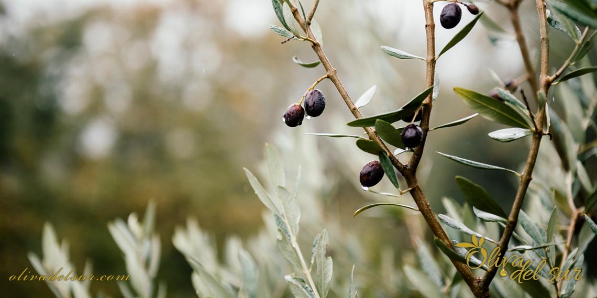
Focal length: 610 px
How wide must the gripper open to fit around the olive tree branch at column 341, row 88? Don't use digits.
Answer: Five millimetres.
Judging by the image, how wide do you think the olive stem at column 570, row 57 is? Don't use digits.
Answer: Three millimetres.
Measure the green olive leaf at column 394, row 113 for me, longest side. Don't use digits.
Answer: Fifty-nine millimetres.
